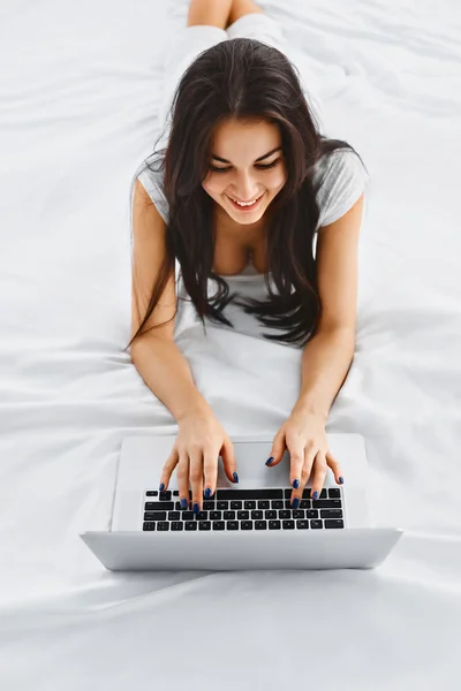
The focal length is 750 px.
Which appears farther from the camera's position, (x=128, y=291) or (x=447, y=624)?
(x=128, y=291)

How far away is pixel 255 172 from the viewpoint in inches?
38.8

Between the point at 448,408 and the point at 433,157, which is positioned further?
the point at 433,157

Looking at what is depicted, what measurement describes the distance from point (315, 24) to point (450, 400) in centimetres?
106

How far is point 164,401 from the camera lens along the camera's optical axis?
44.0 inches

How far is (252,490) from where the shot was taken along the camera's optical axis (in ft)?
3.10

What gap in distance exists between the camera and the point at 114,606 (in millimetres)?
892

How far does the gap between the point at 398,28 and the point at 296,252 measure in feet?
2.78

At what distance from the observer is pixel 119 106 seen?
165cm

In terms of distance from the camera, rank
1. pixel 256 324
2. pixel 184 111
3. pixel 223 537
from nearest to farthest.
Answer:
pixel 223 537
pixel 184 111
pixel 256 324

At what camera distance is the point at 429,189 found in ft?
4.74

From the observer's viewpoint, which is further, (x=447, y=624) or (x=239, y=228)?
(x=239, y=228)

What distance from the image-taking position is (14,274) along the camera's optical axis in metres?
1.33

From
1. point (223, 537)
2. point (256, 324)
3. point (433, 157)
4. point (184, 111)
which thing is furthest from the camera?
point (433, 157)

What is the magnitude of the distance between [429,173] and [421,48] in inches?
16.7

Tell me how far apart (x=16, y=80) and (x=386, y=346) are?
1081mm

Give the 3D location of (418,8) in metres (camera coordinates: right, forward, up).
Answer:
(0.45, 1.80, 0.81)

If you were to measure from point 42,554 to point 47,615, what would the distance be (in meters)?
0.10

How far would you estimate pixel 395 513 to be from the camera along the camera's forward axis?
98 centimetres

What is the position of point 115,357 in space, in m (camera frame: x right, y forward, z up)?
(-0.19, 1.21, -0.02)

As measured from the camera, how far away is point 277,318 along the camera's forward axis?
1243mm

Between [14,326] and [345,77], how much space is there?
92 centimetres

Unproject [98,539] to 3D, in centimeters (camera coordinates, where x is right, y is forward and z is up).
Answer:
(-14, 80, -21)
